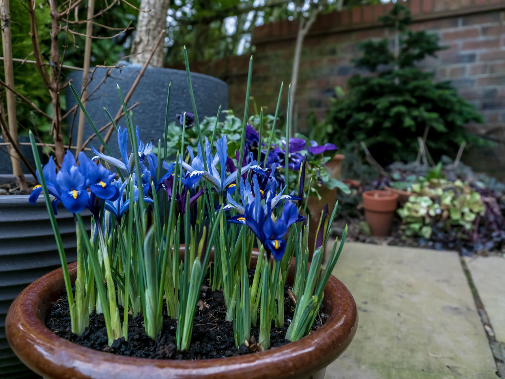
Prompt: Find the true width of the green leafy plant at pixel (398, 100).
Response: 59.5 cm

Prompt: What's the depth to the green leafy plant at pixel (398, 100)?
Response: 187.1 cm

